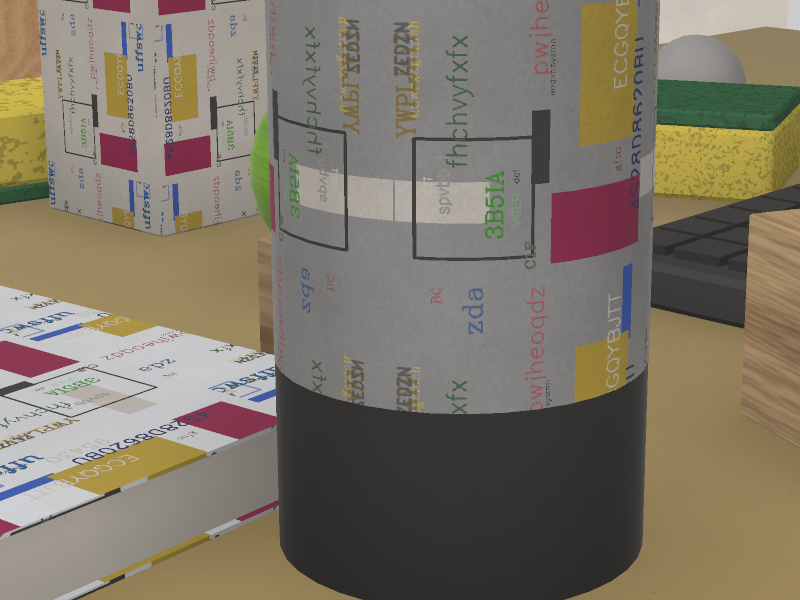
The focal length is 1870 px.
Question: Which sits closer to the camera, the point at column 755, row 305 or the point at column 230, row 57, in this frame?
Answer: the point at column 755, row 305

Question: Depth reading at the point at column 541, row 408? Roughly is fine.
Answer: 348 millimetres

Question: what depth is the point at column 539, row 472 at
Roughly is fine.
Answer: 351 millimetres

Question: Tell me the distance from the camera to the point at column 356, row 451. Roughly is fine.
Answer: 354 millimetres

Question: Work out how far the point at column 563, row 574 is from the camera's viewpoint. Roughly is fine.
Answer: 360 millimetres

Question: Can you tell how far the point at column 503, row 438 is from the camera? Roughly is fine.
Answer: 347 millimetres

